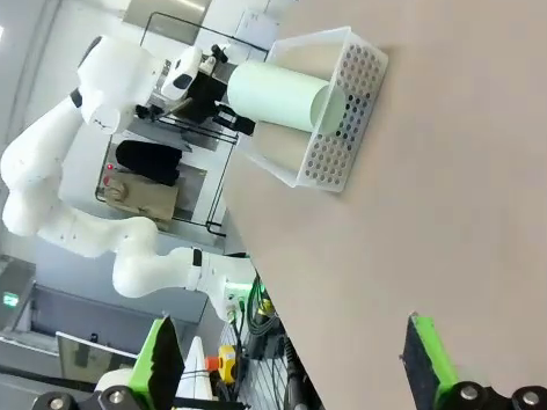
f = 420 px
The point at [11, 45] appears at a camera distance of 289.3 centimetres.
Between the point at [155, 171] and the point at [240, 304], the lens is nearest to the point at [240, 304].
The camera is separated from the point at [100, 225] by 102.3 centimetres.
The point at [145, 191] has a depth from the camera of 411.7 centimetres.
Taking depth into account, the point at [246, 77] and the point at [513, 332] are 47.4 centimetres apart.
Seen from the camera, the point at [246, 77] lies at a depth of 58.1 centimetres.
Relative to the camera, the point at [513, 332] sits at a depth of 25.4 centimetres.
